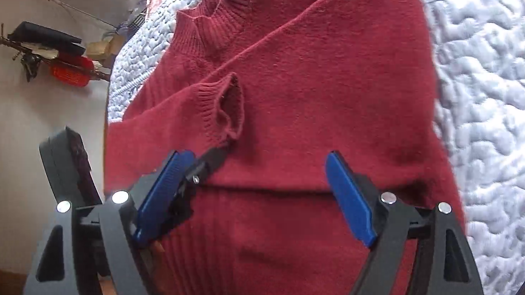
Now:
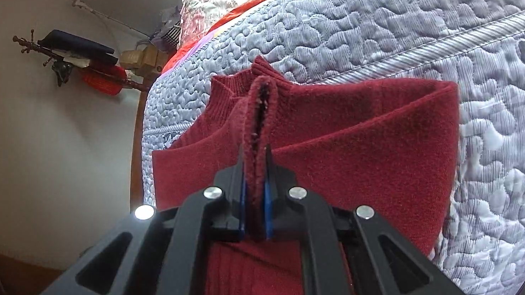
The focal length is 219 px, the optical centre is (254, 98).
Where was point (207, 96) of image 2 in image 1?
[172, 34]
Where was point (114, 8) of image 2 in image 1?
[81, 0]
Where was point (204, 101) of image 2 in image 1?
[169, 40]
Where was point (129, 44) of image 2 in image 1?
[96, 36]
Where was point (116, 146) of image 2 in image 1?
[86, 140]
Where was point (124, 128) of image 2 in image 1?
[93, 121]
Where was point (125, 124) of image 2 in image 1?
[94, 117]
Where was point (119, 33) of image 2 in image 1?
[86, 25]
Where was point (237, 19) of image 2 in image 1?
out of view
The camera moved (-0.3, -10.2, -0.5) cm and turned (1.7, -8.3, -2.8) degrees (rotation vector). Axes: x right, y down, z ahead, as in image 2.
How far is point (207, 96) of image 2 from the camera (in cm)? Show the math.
Match in image 1: (172, 34)
Lens distortion: too large to triangulate
Depth by eye ≈ 37.3 cm
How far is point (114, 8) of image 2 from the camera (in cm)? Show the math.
Match in image 1: (81, 0)
Lens distortion: too large to triangulate
Depth by eye ≈ 198.0 cm
